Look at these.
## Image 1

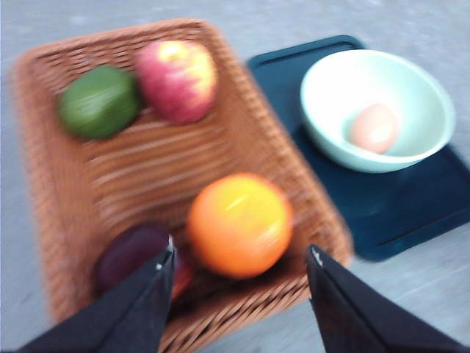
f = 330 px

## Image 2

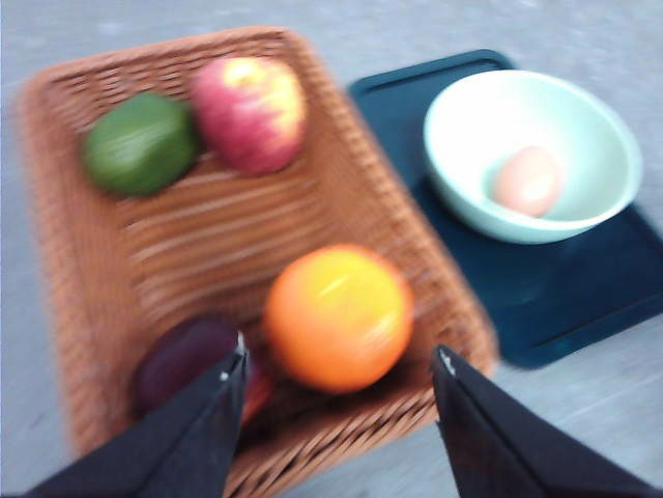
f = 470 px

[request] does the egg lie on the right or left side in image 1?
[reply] right
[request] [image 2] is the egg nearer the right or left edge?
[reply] right
